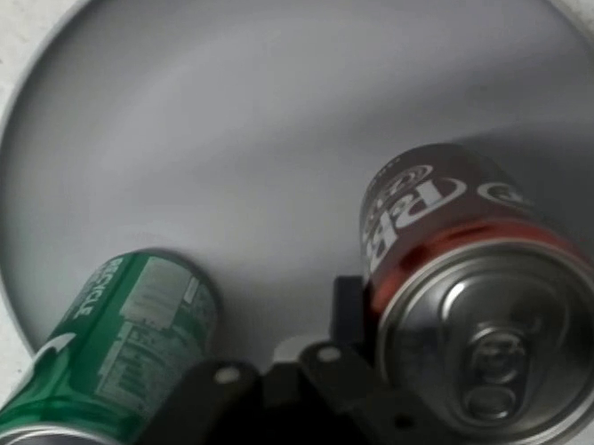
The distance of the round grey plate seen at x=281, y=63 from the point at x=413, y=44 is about 1.9 in.
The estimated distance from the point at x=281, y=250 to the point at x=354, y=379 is 6.6 in.
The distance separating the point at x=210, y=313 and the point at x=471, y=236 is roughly 6.1 in.
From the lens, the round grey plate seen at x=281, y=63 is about 9.7 in away.
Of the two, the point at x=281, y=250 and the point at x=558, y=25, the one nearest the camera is the point at x=558, y=25.
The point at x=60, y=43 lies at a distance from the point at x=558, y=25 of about 6.9 in.
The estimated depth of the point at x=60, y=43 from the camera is 9.2 in.
